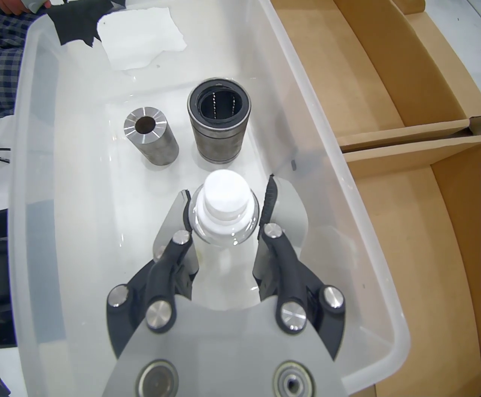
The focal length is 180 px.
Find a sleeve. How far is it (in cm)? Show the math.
Location: (152, 137)
Endpoints: (138, 150), (167, 123)
Span in pixels = √((167 − 138)² + (150 − 123)²) = 40 px
Real span ≈ 3.6 cm
Depth = focal length × real span / span in pixels = 180 × 3.6 / 40 = 16.2 cm
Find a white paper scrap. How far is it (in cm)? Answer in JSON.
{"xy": [140, 37], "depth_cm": 16.1}
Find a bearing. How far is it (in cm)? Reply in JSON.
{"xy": [219, 123], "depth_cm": 13.9}
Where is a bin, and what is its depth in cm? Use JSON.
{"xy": [93, 211], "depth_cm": 18.4}
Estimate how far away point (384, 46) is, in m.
0.23
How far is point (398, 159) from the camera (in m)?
0.16
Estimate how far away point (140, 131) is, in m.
0.16
